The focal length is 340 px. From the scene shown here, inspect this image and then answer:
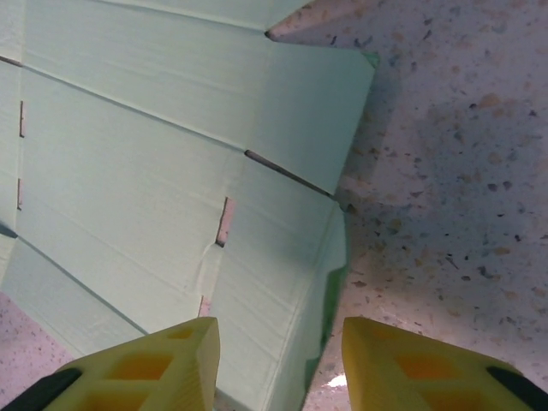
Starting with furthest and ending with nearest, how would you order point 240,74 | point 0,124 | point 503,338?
point 0,124
point 240,74
point 503,338

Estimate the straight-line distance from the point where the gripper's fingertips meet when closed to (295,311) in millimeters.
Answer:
29

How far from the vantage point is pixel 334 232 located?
10.9 centimetres

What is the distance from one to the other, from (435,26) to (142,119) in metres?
0.114

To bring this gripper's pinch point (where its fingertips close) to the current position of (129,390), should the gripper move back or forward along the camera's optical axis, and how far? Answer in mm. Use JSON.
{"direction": "back", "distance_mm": 34}

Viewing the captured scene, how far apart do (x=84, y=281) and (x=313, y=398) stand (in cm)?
13.6

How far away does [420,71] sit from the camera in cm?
9.1

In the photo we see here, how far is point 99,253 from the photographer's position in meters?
0.172

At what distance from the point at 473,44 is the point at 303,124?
0.166 ft

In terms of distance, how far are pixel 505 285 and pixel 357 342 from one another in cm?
4.6

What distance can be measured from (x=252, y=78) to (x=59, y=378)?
99mm

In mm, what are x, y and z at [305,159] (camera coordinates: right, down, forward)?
(10, -16, 111)

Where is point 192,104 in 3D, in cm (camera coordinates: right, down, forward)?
(-3.2, -4.0, 12.9)

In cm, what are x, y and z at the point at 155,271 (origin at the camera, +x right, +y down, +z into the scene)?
(-5.5, 2.9, 15.4)

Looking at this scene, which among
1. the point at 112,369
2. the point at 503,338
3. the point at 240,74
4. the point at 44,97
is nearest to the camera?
the point at 112,369

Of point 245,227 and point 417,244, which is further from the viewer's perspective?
point 245,227

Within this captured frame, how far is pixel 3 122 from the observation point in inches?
7.75

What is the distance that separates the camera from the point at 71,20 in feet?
0.510

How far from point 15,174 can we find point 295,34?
0.191 m

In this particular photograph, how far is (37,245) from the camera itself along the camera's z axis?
0.200 meters

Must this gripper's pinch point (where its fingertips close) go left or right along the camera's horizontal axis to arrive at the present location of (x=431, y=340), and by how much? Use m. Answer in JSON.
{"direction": "right", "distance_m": 0.034}

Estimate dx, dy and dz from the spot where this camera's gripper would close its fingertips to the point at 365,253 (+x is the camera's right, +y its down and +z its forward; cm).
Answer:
(2.7, -2.1, 1.3)

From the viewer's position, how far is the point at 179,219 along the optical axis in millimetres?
142

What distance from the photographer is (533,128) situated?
3.21 inches

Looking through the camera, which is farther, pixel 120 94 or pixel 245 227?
pixel 120 94

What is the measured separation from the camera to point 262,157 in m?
0.118

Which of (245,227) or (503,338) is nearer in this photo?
(503,338)
